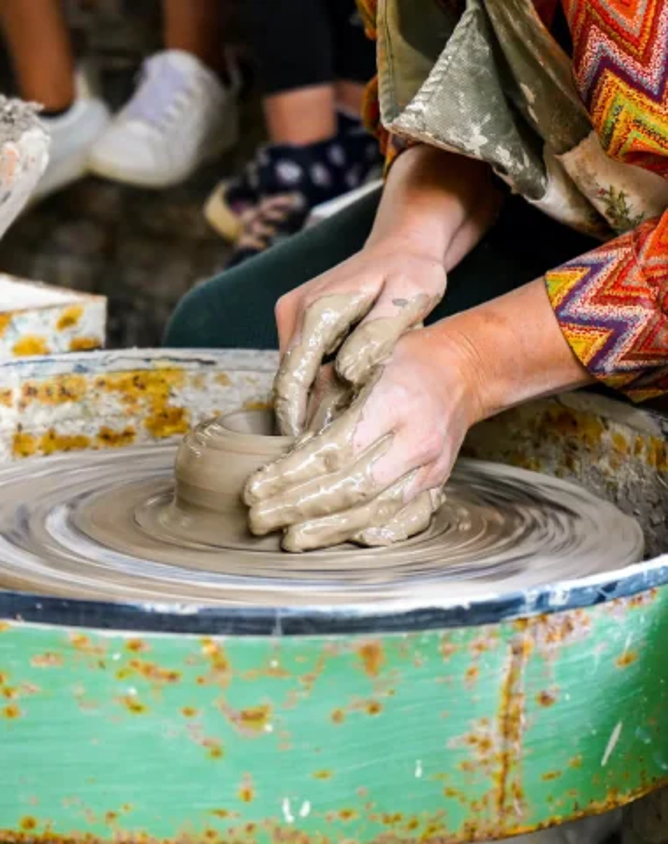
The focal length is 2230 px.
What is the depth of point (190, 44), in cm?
288.7
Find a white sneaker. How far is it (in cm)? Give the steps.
Pixel: (167, 123)
Endpoints: (109, 178), (217, 80)
Span in the image = √((217 - 109)² + (178 - 80)²) = 146 px
Real span ≈ 18.4 cm
Depth = focal length · real span / span in the image = 2230 · 18.4 / 146 = 281.0 cm
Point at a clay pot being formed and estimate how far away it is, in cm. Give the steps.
Pixel: (217, 482)
Endpoints: (183, 544), (259, 410)
Span in the image = √((259 - 183)² + (544 - 410)²) = 154 px
Real span ≈ 9.0 cm
Depth = focal length · real span / span in the image = 2230 · 9.0 / 154 = 130.3 cm
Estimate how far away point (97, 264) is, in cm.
297.4
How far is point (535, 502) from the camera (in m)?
1.399
